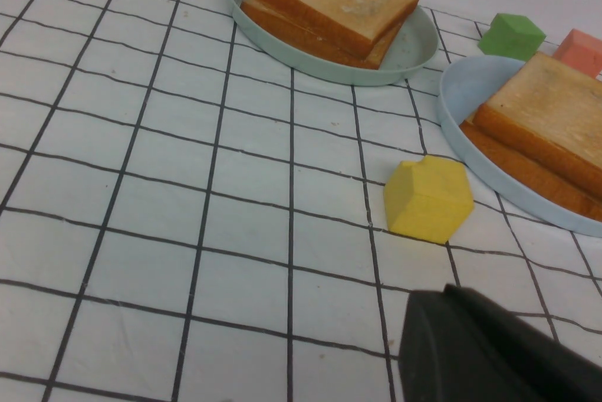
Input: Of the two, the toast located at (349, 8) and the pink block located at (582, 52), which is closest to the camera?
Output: toast
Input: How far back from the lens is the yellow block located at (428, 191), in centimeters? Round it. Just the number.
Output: 30
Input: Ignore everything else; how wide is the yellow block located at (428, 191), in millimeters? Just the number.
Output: 56
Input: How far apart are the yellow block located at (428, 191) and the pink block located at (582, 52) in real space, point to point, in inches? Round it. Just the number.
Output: 12
